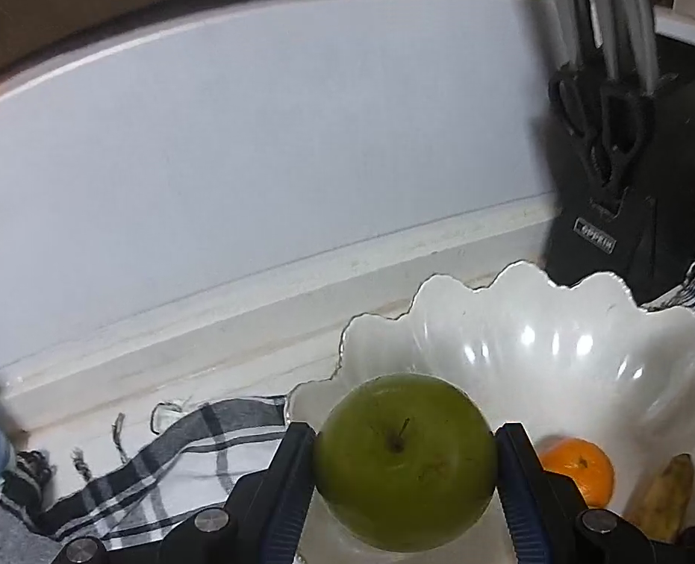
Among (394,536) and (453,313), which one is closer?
(394,536)

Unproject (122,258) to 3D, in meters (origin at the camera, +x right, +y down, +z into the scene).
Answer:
(-0.160, -0.019, 0.297)

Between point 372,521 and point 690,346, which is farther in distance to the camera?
point 690,346

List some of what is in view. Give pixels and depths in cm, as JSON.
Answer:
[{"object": "white scalloped bowl", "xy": [559, 333], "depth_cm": 28.7}, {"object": "small banana", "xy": [661, 498], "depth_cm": 18.6}, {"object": "green apple", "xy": [407, 462], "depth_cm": 9.6}, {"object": "black knife block", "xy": [632, 184], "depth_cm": 27.9}]

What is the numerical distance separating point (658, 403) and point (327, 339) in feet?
0.84

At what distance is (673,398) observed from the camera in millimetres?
237

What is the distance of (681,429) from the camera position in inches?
8.67

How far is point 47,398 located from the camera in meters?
0.31

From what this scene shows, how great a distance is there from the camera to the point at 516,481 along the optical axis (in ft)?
0.28

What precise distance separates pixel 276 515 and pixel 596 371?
0.27m

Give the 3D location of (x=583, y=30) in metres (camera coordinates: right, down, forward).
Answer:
(0.151, -0.174, 0.245)

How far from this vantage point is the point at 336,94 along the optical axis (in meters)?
0.29

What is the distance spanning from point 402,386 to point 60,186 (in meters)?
0.26

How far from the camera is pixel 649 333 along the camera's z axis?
258 millimetres

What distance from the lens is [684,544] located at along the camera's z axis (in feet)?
0.53

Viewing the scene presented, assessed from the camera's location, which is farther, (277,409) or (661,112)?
(277,409)

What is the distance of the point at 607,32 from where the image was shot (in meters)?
0.22

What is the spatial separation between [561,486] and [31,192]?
1.041ft
